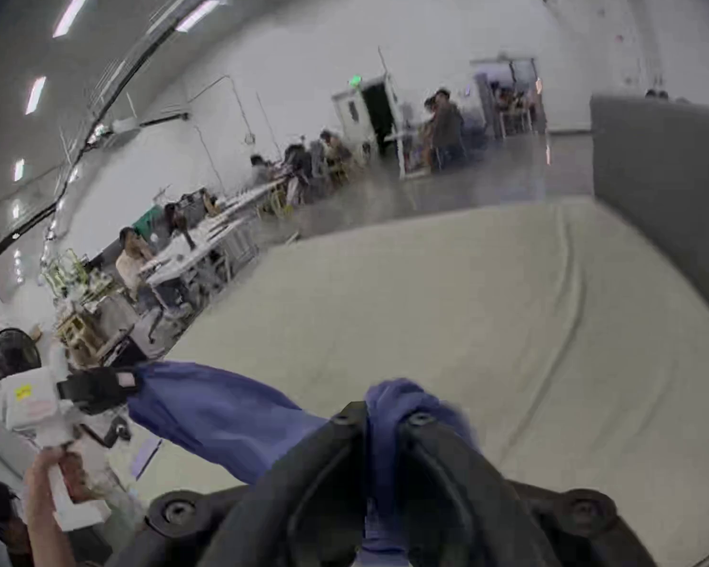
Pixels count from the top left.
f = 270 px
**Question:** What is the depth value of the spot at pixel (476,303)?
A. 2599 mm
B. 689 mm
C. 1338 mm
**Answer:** B.

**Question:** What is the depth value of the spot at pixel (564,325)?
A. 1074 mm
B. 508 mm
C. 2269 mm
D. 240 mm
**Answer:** B.

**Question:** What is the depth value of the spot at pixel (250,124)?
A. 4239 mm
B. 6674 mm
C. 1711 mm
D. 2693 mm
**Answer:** B.

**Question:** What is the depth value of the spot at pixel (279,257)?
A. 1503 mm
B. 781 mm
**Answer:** A.

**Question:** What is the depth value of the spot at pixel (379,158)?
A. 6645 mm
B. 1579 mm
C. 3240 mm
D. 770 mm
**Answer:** A.

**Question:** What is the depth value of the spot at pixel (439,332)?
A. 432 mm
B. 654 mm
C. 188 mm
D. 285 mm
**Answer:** B.

